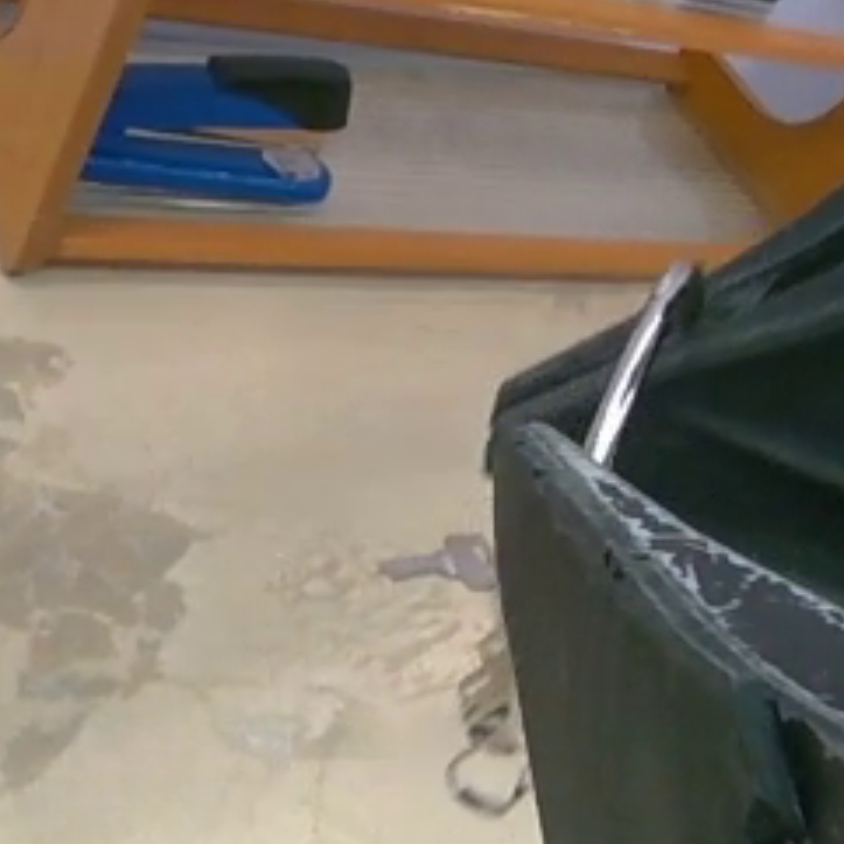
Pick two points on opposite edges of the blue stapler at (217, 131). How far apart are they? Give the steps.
True size: about 6.4 cm
Opposite edges: (217, 57), (217, 201)
Size in the image = 201 - 57 = 144 px
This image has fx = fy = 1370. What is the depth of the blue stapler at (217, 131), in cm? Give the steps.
Depth = focal length * true size / size in the image = 1370 * 6.4 / 144 = 60.9 cm
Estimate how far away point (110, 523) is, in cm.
47.1
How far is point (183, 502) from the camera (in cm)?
49.0
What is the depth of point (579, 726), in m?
0.113
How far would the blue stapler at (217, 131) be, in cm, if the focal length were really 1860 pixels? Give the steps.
Depth = focal length * true size / size in the image = 1860 * 6.4 / 144 = 82.7 cm
